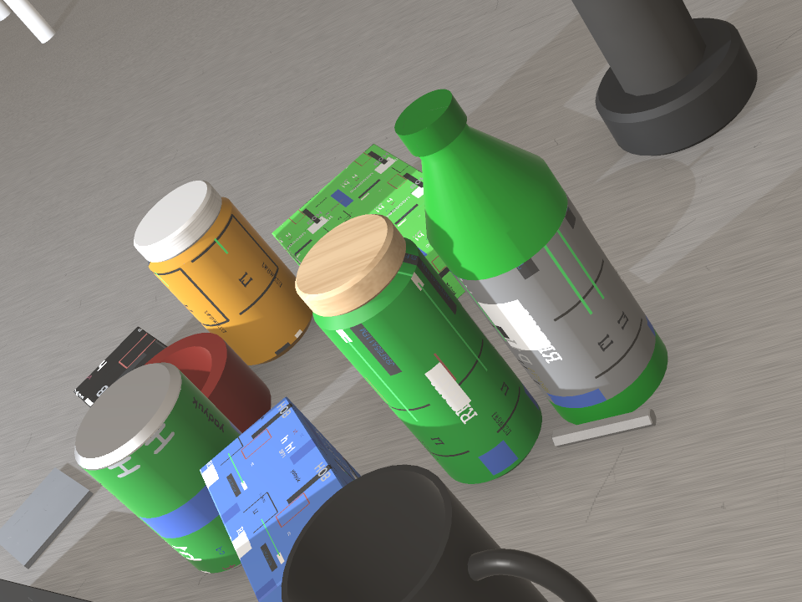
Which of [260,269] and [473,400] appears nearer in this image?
[473,400]

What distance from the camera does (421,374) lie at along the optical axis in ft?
1.867

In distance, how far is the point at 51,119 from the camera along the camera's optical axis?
1.562m

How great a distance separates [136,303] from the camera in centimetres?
101.9

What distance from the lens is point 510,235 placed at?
0.534 m

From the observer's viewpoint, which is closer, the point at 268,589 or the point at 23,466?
the point at 268,589

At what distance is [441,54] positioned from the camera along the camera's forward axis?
102.2 centimetres

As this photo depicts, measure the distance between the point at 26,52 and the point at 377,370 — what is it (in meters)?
1.526

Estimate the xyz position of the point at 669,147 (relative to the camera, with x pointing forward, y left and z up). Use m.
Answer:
(0.726, -0.162, 0.093)

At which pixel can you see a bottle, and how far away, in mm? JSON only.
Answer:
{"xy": [531, 265], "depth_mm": 544}

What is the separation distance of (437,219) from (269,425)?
6.38 inches

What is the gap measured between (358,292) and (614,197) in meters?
0.251

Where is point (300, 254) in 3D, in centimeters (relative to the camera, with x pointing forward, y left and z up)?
(82.5, 6.9, 3.2)

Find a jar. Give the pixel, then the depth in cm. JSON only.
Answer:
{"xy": [418, 349], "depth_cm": 56.2}

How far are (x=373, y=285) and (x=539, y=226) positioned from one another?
79 millimetres

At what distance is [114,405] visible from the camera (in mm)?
668

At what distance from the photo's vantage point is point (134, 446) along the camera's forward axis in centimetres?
63.0

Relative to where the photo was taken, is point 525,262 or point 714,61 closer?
point 525,262

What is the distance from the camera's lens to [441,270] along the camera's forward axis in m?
0.742
